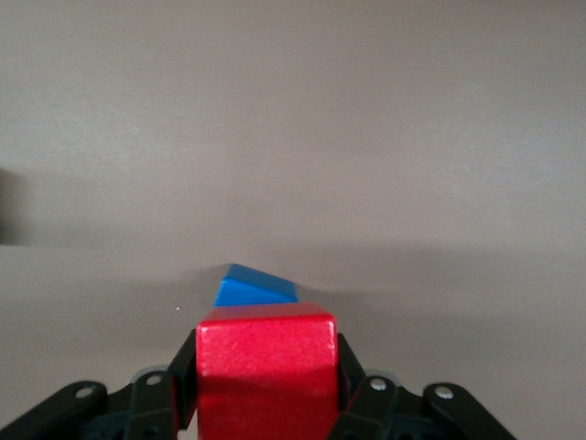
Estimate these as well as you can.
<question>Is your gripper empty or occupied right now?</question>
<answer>Occupied</answer>
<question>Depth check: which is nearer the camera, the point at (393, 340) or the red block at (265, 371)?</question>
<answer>red block at (265, 371)</answer>
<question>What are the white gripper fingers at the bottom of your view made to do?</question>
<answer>My gripper fingers are black, not white.</answer>
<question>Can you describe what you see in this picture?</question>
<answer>A red block is between my black gripper fingers, with a blue block just beyond it and a plain greyish surface behind.</answer>
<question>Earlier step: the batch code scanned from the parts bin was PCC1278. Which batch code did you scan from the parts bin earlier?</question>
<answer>The batch code I scanned was PCC1278.</answer>
